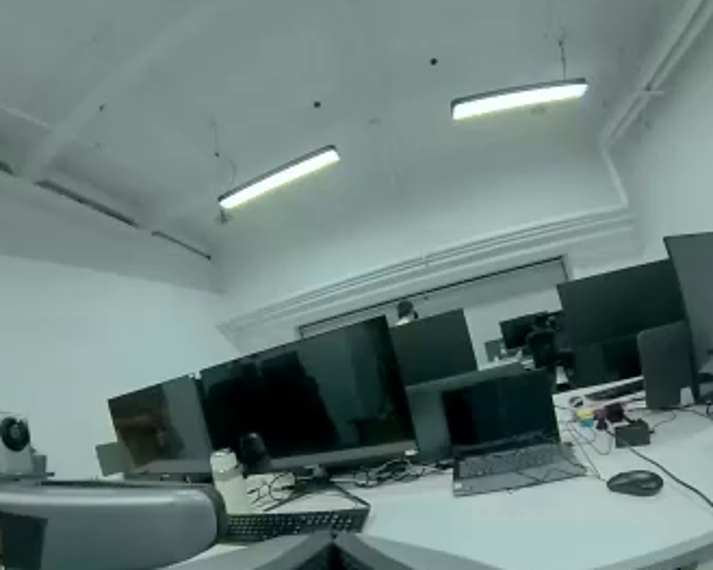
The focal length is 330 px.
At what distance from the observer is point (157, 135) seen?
8.693 ft

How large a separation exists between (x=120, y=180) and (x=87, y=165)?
378mm

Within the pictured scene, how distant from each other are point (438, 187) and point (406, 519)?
142.27 inches

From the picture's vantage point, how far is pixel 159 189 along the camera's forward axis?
10.694 feet

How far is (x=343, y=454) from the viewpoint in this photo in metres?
0.774

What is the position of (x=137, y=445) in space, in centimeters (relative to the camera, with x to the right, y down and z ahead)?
(-90.0, 61.0, 105.1)

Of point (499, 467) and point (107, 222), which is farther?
point (107, 222)

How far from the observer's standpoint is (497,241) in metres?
3.418

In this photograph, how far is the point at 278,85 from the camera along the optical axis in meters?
2.616

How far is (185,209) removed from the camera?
3.423 metres

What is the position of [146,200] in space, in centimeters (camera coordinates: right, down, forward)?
(-228.8, -104.8, 333.3)

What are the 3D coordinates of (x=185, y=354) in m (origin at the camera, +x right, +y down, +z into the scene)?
(-1.887, 0.695, 3.270)

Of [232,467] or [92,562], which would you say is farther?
[232,467]

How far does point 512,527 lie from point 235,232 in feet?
14.740

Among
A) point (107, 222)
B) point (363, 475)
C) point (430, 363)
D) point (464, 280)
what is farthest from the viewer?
point (464, 280)

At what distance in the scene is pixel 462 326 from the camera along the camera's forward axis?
1.112m

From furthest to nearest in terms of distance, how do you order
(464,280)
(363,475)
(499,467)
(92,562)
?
(464,280), (363,475), (499,467), (92,562)

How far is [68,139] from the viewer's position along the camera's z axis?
2.065 m

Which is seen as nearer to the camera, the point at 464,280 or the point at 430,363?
the point at 430,363

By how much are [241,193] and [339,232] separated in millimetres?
1357

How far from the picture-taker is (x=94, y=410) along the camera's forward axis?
6.579 feet

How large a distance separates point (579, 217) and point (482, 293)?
1346mm

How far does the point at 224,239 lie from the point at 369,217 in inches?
79.19
